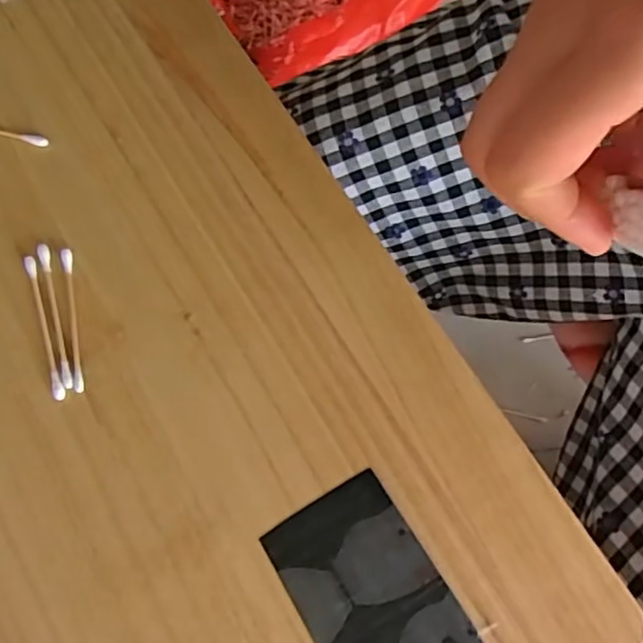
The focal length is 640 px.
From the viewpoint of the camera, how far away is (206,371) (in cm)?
30.3

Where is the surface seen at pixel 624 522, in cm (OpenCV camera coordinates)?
(15.7, 10.4, 33.0)

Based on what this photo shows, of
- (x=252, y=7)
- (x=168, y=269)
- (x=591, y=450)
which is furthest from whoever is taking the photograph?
(x=252, y=7)

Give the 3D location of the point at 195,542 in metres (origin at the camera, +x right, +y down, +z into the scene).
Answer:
(-0.057, 0.099, 0.284)

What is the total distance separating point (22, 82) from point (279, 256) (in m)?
0.171

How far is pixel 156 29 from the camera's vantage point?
34.8 centimetres

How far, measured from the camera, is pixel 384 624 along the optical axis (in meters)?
0.275

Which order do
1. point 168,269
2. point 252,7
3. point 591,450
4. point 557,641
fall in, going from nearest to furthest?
point 557,641, point 168,269, point 591,450, point 252,7

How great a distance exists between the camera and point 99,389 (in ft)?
0.982

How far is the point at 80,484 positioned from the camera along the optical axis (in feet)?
0.949

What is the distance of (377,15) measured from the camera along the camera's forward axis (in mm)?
803

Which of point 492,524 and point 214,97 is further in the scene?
point 214,97

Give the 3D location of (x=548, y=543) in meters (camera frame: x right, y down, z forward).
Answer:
(0.101, 0.098, 0.282)

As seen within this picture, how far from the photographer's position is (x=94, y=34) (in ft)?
1.142

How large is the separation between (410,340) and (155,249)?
0.439ft

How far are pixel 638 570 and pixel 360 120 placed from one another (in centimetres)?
27.2

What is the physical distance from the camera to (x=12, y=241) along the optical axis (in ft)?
1.040

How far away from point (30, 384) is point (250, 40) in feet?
2.535

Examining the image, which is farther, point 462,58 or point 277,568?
point 462,58

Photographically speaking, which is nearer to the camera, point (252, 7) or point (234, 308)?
point (234, 308)

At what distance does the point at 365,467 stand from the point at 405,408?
1.30 inches

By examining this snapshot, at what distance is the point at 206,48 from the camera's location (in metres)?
0.345

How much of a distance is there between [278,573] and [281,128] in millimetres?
219
